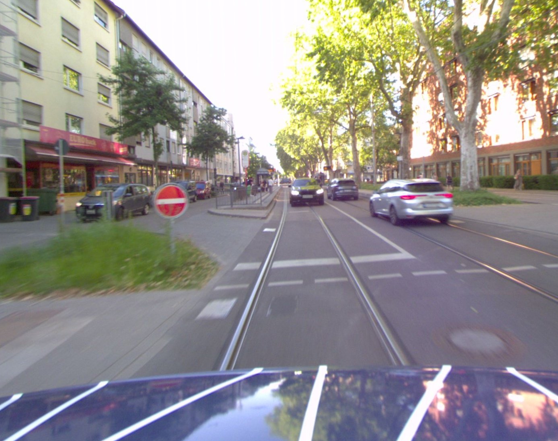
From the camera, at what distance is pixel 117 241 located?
851 cm

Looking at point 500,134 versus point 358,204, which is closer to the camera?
point 358,204

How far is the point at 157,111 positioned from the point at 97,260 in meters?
17.5

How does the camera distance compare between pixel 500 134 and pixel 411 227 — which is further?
pixel 500 134

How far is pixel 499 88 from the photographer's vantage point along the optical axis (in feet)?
102

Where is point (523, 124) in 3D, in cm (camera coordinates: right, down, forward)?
(2106, -812, 2823)

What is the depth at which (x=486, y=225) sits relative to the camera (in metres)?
11.2

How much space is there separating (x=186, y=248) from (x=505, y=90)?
33.8 metres

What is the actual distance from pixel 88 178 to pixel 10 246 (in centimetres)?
1894

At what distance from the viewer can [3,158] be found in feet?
53.9

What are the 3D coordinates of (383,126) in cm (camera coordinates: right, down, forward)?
(2026, -1803, 6641)

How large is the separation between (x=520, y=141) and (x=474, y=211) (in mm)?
19909

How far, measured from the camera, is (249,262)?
310 inches

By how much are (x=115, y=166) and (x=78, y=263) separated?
23.3 m

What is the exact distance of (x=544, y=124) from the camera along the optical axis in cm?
2567

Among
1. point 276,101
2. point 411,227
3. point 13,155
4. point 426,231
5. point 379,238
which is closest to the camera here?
point 379,238

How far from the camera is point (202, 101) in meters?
56.3

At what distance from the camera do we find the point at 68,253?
7.38 metres

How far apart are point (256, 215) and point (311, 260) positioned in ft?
28.2

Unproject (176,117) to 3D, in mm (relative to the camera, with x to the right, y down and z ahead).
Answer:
(-6453, -6771, 24315)

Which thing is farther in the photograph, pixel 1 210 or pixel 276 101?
pixel 276 101

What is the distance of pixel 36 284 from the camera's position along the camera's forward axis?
5.72 meters

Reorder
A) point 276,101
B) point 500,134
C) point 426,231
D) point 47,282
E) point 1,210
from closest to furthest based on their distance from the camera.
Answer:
point 47,282
point 426,231
point 1,210
point 500,134
point 276,101
